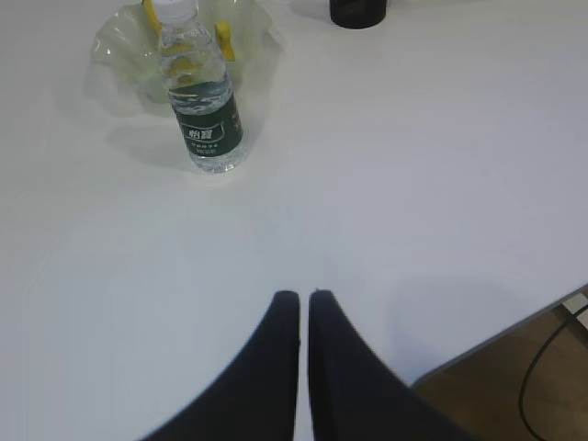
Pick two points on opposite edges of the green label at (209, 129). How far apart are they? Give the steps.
Actual span ~ 5.6 cm
Opposite edges: (183, 138), (239, 121)
Span in the image = sqrt((239 - 183)**2 + (138 - 121)**2) = 59 px
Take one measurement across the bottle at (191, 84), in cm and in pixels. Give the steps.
Actual span ~ 5.4 cm
Opposite edges: (168, 92), (227, 74)
Span in the image = sqrt((227 - 168)**2 + (92 - 74)**2) = 62 px
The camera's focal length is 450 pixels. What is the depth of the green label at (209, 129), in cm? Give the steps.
Depth = focal length * actual span / span in the image = 450 * 5.6 / 59 = 42.7 cm
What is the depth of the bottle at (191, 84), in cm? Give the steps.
Depth = focal length * actual span / span in the image = 450 * 5.4 / 62 = 39.2 cm
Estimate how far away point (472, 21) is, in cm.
61.4
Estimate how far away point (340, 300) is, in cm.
37.2
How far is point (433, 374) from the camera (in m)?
0.33
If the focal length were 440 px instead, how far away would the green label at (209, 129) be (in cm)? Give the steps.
Depth = focal length * actual span / span in the image = 440 * 5.6 / 59 = 41.8 cm
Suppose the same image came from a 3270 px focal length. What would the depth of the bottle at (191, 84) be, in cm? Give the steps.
Depth = focal length * actual span / span in the image = 3270 * 5.4 / 62 = 284.8 cm
